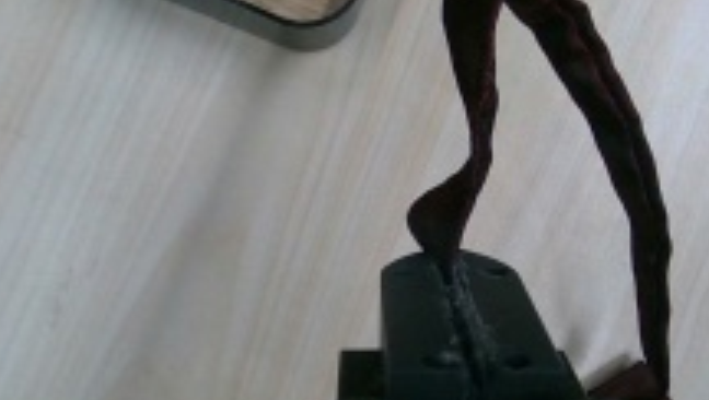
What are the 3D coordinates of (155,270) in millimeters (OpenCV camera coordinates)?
(-67, 24, 241)

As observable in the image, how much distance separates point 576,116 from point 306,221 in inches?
3.93

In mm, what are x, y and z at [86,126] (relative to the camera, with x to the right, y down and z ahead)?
(-89, -24, 244)

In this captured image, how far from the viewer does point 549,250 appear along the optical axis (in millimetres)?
244

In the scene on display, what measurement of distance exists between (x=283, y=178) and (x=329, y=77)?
0.125 ft

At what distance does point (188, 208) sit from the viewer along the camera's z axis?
0.796 feet

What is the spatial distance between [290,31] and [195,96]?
0.044m

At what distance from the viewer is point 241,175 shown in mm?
244

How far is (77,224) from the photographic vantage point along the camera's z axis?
242 mm

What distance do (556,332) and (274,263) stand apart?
10.0 centimetres

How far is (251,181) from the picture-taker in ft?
0.800

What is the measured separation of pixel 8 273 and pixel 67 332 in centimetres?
2.8

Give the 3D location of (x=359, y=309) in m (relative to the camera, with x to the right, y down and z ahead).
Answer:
(0.002, 0.038, 0.242)

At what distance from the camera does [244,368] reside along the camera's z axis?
0.785 feet

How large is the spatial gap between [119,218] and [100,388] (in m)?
0.058

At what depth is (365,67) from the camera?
0.812ft

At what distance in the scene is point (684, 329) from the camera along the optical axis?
24.3 cm

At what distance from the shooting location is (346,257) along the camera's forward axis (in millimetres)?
243
